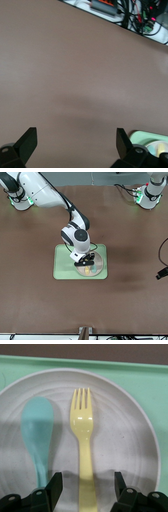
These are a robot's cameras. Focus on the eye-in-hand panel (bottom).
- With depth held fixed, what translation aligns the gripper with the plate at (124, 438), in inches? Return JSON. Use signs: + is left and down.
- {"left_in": -2, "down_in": -2}
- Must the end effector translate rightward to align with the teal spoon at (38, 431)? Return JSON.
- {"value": false}
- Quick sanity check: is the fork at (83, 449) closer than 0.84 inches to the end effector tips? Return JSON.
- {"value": false}
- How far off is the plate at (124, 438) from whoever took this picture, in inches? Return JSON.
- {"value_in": 6}
